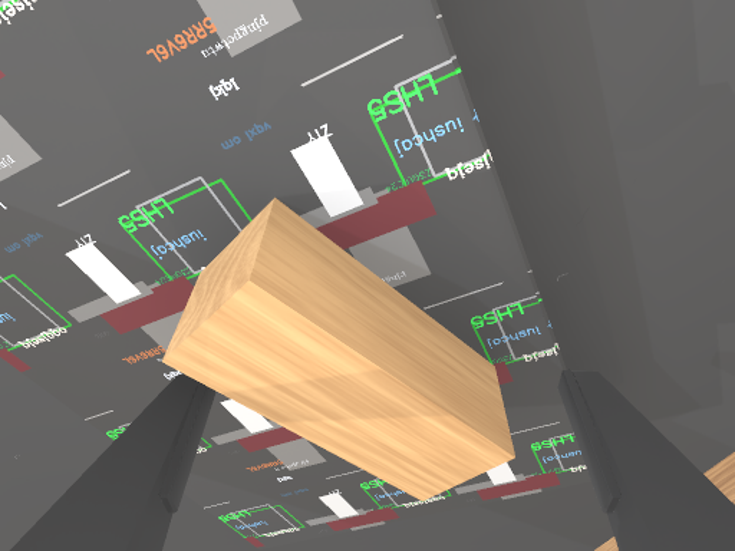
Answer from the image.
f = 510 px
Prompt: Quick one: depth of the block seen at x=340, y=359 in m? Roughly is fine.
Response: 0.11 m

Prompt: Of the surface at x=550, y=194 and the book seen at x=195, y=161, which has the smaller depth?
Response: the book seen at x=195, y=161

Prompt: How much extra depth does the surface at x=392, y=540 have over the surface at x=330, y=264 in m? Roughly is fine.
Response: 0.18 m

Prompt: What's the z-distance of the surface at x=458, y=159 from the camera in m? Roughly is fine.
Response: 0.12 m

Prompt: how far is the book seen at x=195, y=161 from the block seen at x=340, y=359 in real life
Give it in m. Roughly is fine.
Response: 0.06 m

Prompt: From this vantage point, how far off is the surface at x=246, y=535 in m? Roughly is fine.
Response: 0.23 m

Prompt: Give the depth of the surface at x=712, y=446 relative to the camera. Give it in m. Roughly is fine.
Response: 0.24 m

